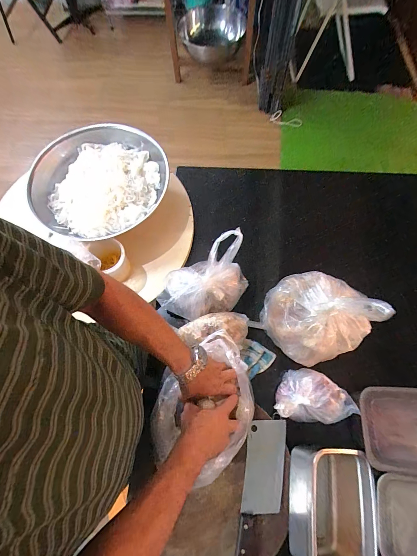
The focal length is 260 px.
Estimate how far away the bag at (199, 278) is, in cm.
62.5
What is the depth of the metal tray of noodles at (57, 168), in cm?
72.6
